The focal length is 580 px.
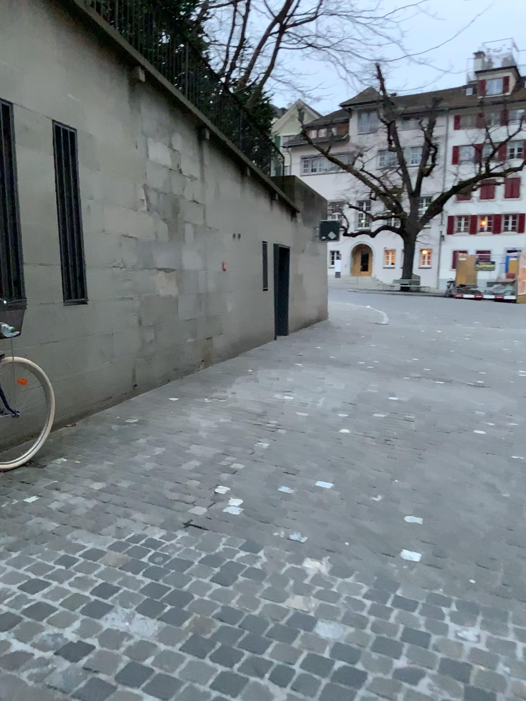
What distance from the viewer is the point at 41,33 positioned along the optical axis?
14.6 ft

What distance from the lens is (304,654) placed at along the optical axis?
200cm

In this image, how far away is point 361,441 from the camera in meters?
4.58

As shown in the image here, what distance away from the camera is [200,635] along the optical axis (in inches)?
81.4

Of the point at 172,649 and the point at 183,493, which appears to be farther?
the point at 183,493

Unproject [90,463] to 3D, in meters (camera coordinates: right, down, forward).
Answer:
(-1.11, 0.78, 3.76)

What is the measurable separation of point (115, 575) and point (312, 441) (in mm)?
2332

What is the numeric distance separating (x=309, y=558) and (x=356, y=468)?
134cm

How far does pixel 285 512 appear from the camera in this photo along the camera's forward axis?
3172 mm

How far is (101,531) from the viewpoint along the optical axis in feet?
9.25

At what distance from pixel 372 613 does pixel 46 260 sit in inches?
136

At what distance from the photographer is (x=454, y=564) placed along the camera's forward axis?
271 cm

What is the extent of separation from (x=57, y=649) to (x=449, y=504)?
231 centimetres

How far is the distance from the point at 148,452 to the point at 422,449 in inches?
81.1

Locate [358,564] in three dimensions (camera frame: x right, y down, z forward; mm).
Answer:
(445, 1015, 2658)

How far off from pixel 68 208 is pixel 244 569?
340 centimetres

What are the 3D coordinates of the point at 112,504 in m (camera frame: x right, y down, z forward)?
(-0.81, 0.87, 3.14)

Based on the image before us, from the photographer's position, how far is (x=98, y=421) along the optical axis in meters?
4.68

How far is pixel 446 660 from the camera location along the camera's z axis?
201 centimetres
